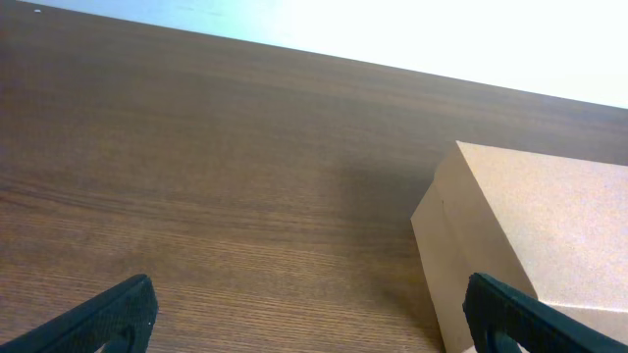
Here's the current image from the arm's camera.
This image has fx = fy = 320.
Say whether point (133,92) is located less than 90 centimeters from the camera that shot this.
yes
